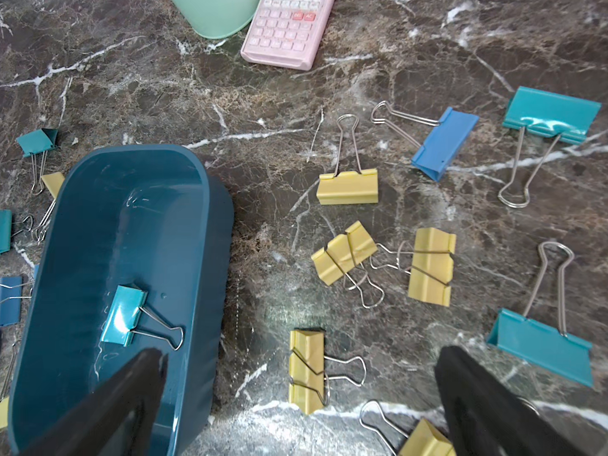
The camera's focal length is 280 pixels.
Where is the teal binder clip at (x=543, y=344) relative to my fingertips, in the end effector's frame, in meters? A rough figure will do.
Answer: right 0.16 meters / down 0.07 meters / forward 0.06 meters
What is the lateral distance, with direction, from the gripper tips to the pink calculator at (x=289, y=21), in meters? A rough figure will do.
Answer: left 0.01 meters
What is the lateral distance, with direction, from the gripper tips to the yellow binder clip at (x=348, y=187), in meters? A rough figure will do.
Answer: right 0.04 meters
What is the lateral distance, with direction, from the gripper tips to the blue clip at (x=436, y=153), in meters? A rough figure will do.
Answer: right 0.11 meters
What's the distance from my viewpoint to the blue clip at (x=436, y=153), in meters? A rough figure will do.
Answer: 0.22 meters
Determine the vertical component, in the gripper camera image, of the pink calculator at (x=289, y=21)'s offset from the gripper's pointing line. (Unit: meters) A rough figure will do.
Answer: up 0.11 meters
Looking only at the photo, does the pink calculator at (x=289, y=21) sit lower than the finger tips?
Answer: no
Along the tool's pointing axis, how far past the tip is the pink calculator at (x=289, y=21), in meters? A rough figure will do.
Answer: 0.28 meters
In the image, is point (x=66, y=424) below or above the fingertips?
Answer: below
